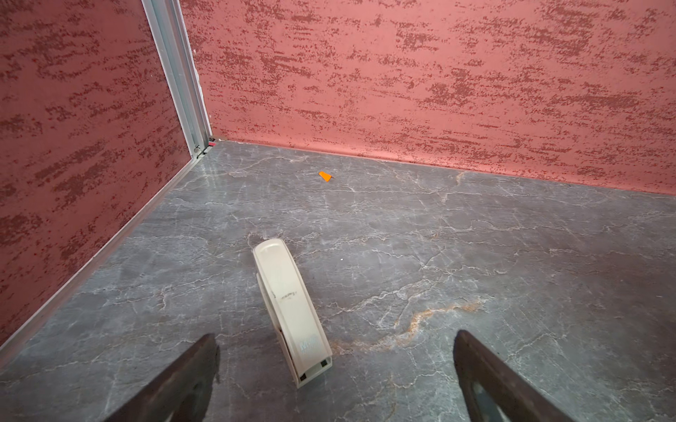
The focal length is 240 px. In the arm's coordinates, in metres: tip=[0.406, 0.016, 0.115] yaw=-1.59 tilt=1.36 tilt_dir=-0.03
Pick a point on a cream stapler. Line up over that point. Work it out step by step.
Cream stapler: pixel (289, 310)
Spot straight below the gripper: (322, 417)
Gap right in the picture ≈ -0.029 m
Gap up in the picture ≈ 0.047 m
Picture right, in the arm's axes = (cos(yaw), sin(yaw)) = (cos(-1.59), sin(-1.59)) = (-0.019, -1.000)
Picture up, in the arm's axes = (-sin(yaw), cos(yaw)) = (1.000, -0.019)
Move = gap right × picture right + gap up × picture up = -0.029 × (-0.019, -1.000) + 0.047 × (1.000, -0.019) = (0.048, 0.028) m
Goal = tip + move = (0.406, 0.016) + (0.048, 0.028) = (0.454, 0.044) m
Length of the move = √(0.048² + 0.028²) = 0.056 m
Lined up to begin with (within 0.02 m)? 0.056 ≥ 0.02, so no
